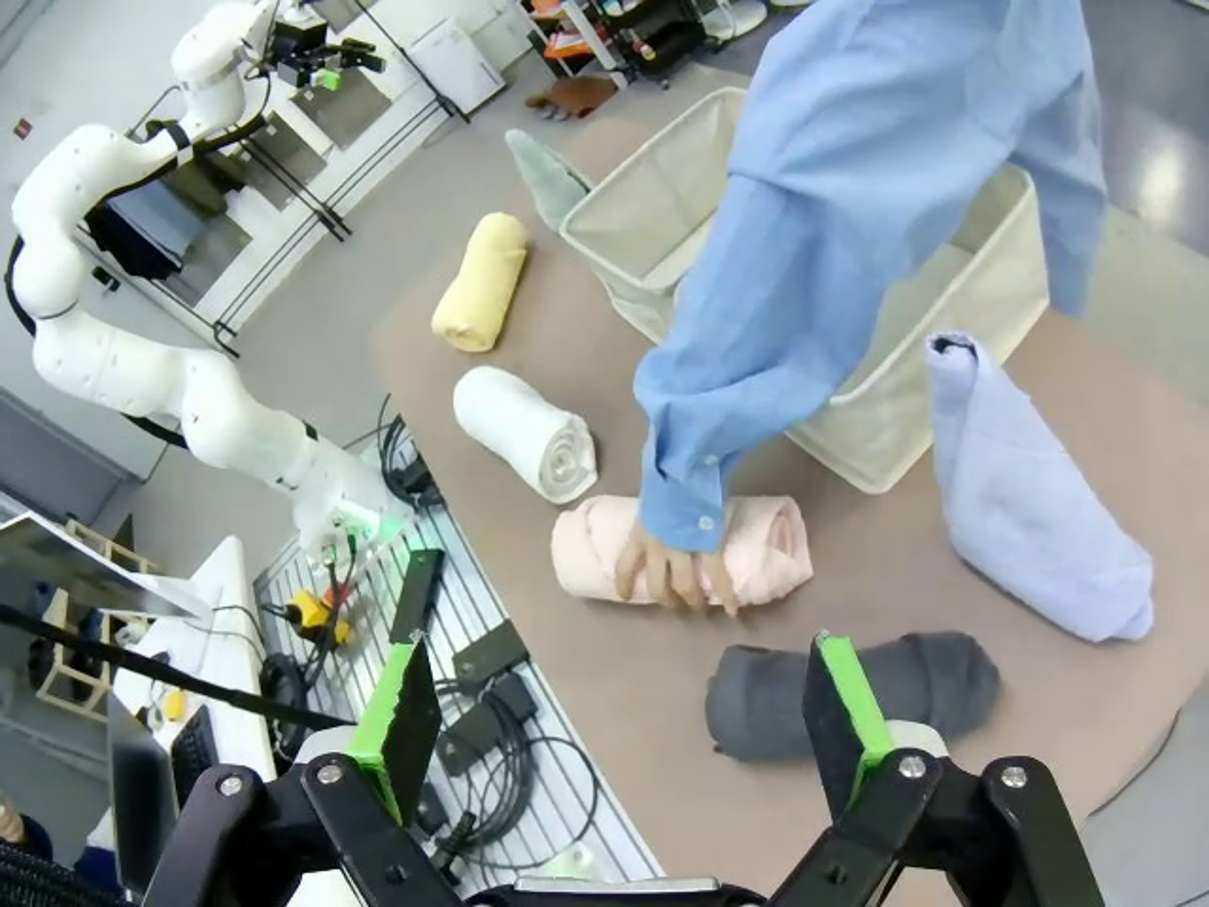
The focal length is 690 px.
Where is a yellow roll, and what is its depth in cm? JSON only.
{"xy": [473, 310], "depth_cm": 89.3}
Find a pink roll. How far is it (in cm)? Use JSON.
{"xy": [766, 552], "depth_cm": 52.8}
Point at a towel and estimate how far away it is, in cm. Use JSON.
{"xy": [1030, 528], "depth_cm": 40.0}
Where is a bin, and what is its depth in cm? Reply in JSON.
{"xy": [639, 227], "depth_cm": 79.6}
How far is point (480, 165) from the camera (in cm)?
329.5
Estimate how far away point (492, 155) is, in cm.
329.3
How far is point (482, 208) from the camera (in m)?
3.012
